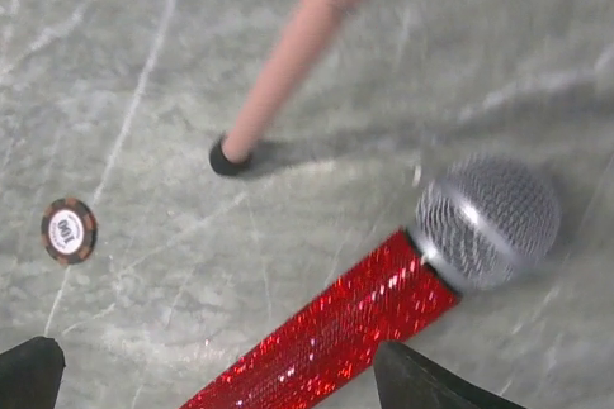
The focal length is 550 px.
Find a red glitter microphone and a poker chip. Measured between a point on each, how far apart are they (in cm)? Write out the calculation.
Red glitter microphone: pixel (481, 233), depth: about 19.7 cm
Poker chip: pixel (66, 228), depth: about 32.9 cm
Offset across the image: about 19.0 cm
Depth offset = 32.9 - 19.7 = 13.2 cm
Straight-line distance = sqrt(offset across the image^2 + depth offset^2) = sqrt(19.0^2 + 13.2^2) = 23.1 cm
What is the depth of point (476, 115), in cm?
23.5
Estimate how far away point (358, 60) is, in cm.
25.3
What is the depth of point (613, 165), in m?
0.22
